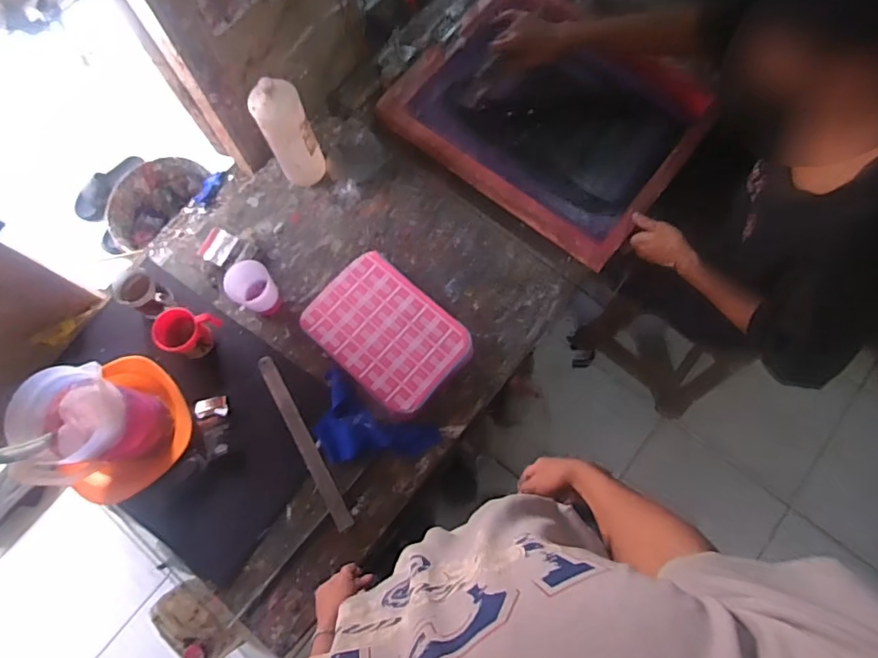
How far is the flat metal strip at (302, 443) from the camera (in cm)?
92.5
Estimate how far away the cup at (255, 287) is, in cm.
95.8
